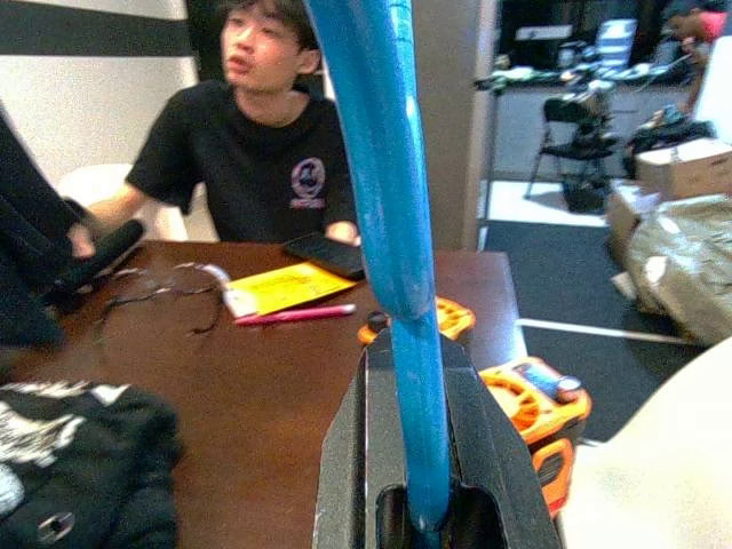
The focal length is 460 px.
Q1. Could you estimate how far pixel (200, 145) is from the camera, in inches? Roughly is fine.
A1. About 35 inches

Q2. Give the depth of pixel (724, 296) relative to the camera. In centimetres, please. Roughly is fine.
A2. About 141 centimetres

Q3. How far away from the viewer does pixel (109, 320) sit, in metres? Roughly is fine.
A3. About 0.53 metres

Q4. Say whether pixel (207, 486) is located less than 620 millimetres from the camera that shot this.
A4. Yes

